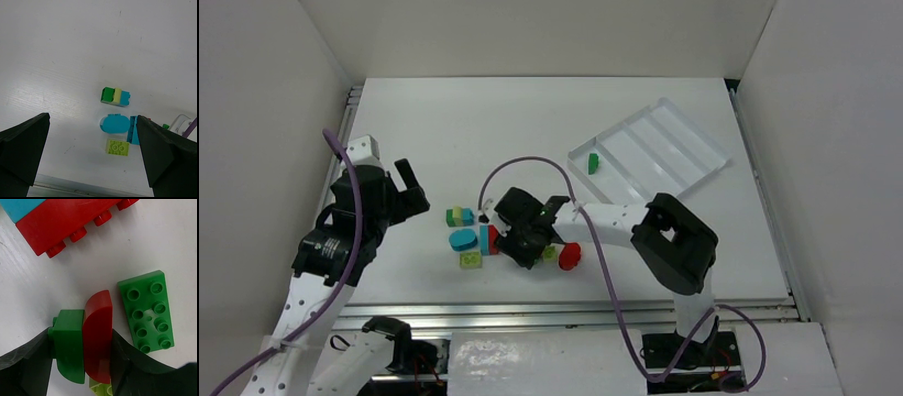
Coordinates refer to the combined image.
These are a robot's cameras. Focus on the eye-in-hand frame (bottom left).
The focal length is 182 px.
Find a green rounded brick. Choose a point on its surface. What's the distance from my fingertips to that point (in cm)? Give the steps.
Where the fingertips would meet: at (80, 332), depth ≈ 14.9 cm
Green rounded brick: at (70, 344), depth ≈ 12.1 cm
Forward = object depth − fingertip depth = 12.1 − 14.9 = -2.8 cm
Right of the fingertips ≈ -0.6 cm
Down from the fingertips ≈ 0.5 cm
Total distance = √(forward² + right² + down²) = √((-2.8)² + (-0.6)² + 0.5²) = 2.9 cm
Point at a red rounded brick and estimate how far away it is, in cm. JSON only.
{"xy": [97, 335], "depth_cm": 11.5}
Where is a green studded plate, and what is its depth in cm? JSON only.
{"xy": [148, 311], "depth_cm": 13.3}
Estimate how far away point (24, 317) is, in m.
0.148
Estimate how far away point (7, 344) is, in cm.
16.0
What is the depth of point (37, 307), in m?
0.143
